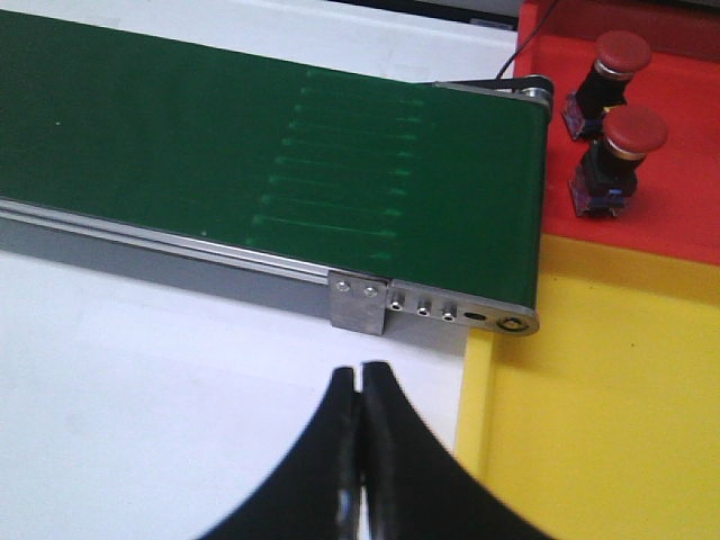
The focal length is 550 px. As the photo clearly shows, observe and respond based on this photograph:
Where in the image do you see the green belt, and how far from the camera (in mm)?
(226, 125), 348 mm

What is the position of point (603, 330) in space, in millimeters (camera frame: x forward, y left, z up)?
(354, -157, -46)

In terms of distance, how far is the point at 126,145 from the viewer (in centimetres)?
33.8

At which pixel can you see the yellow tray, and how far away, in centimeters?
(596,394), 33.3 centimeters

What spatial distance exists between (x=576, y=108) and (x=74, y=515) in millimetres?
428

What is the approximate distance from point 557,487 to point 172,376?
23.0cm

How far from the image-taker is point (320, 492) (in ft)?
0.230

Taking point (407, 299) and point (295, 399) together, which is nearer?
point (407, 299)

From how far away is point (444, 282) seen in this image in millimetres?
294

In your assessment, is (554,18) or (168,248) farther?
(554,18)

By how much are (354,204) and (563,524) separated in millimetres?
207

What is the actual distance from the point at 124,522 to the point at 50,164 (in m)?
0.206

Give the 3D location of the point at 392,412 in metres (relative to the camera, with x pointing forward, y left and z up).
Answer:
(0.091, -0.006, -0.025)

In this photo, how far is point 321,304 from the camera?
0.362 meters

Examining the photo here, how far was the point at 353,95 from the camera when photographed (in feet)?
1.190

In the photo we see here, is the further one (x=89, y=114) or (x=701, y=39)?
(x=701, y=39)

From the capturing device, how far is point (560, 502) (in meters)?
0.303

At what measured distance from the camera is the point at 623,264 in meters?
0.359

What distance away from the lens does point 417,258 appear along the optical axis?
302 mm

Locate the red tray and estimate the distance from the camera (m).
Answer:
[675,169], 0.424 m
